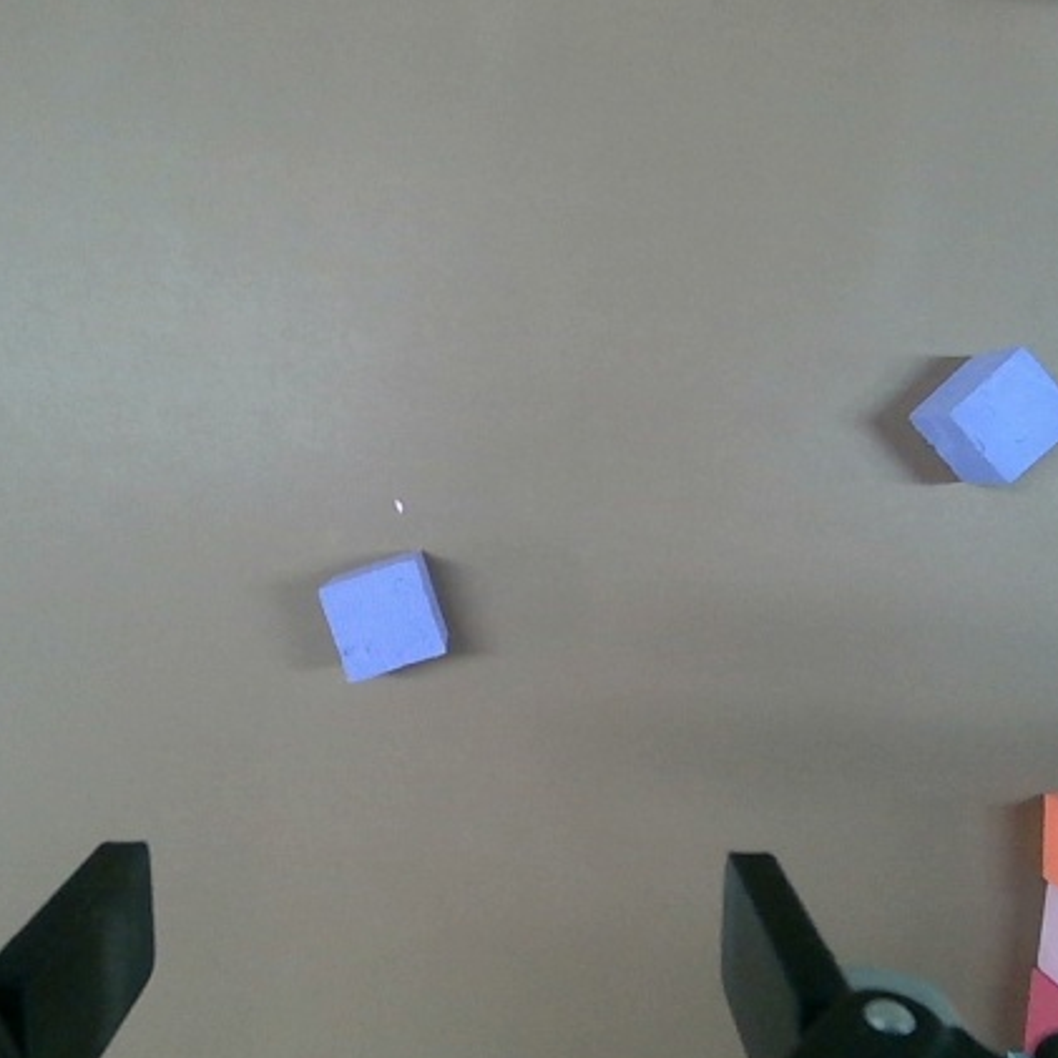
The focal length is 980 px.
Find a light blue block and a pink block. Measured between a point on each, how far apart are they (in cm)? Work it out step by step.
Light blue block: pixel (998, 415), depth ≈ 57.8 cm
Pink block: pixel (1054, 1011), depth ≈ 64.3 cm
Difference across the image ≈ 39.5 cm
Depth difference = 64.3 - 57.8 = 6.5 cm
Straight-line distance = √(difference across the image² + depth difference²) = √(39.5² + 6.5²) = 40.0 cm
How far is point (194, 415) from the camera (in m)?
0.628
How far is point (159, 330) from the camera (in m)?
0.624
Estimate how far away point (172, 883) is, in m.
0.646
